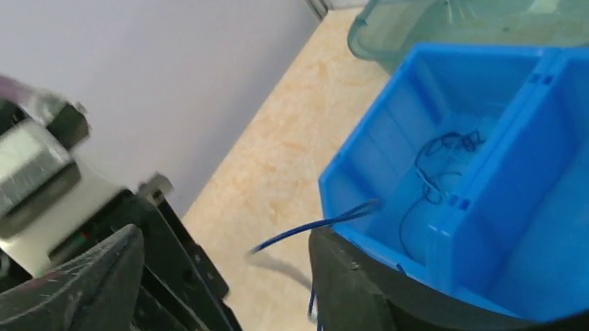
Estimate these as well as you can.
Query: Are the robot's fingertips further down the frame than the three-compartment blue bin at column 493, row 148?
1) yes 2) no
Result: 1
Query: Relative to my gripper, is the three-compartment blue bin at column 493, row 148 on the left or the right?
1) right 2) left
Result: 1
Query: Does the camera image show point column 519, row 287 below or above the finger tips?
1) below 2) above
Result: 1
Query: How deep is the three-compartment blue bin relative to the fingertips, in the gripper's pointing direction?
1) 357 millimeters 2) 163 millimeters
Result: 2
